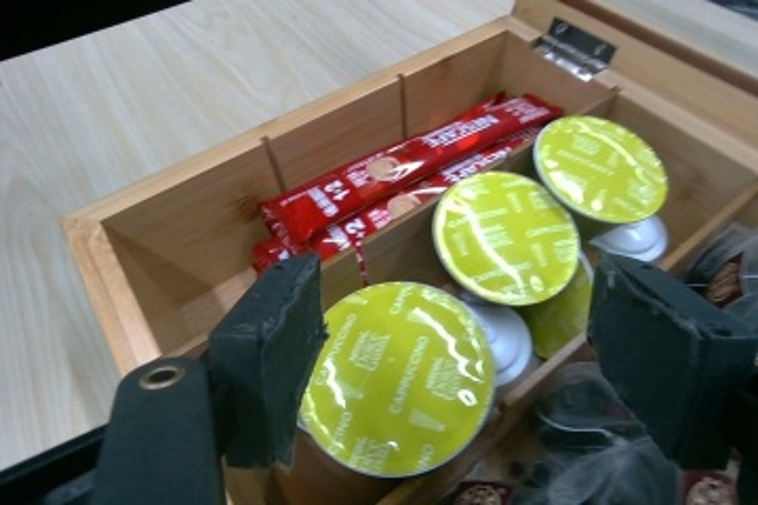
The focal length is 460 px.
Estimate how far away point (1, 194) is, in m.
0.278
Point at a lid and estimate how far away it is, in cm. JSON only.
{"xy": [399, 392], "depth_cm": 11.8}
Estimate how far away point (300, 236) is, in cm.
18.4
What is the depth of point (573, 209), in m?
0.166
